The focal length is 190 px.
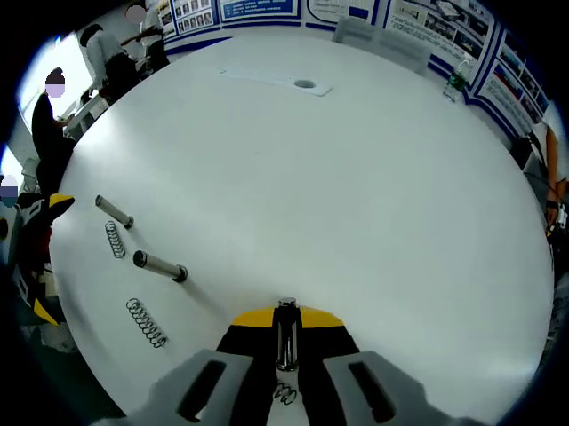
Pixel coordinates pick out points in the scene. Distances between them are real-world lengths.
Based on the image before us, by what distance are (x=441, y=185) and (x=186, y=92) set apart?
493 mm

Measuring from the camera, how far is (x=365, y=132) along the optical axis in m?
0.226

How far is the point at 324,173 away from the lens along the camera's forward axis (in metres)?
0.191

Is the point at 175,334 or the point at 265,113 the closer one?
the point at 175,334

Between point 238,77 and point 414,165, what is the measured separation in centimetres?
37.0

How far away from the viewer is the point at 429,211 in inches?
6.91

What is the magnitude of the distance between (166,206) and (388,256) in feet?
0.760

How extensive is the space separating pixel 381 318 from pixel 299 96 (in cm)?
32.3

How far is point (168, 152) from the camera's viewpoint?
0.684 ft

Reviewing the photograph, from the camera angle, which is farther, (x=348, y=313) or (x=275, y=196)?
(x=275, y=196)

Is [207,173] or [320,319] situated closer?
[320,319]

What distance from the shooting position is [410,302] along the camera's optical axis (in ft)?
0.445

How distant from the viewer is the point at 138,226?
16.3 cm

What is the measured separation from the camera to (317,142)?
0.212 meters

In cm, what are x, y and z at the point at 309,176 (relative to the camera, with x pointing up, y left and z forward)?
(4.5, -2.3, 19.0)

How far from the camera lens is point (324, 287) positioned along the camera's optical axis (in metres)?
0.144

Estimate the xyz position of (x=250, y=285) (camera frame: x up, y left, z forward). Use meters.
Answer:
(-0.053, 0.031, 0.144)
